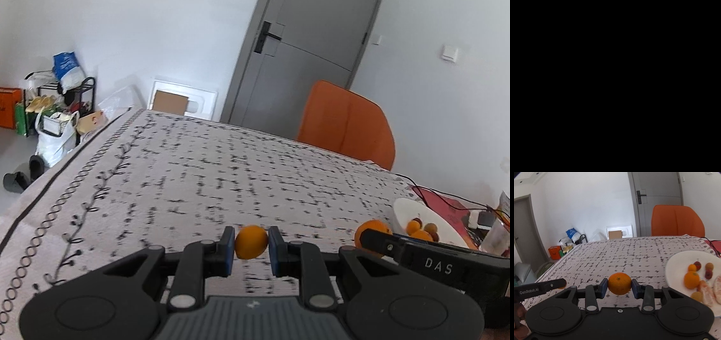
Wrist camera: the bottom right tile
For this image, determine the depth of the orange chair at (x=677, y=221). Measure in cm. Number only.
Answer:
61.3
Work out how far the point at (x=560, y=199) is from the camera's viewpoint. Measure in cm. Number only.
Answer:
148.3
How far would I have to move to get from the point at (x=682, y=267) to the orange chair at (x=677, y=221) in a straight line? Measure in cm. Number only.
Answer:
58.1
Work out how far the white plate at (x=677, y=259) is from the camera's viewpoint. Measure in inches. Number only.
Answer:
8.3
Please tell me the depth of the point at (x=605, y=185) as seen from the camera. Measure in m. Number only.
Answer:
1.291
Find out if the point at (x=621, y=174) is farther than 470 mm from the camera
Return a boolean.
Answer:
True
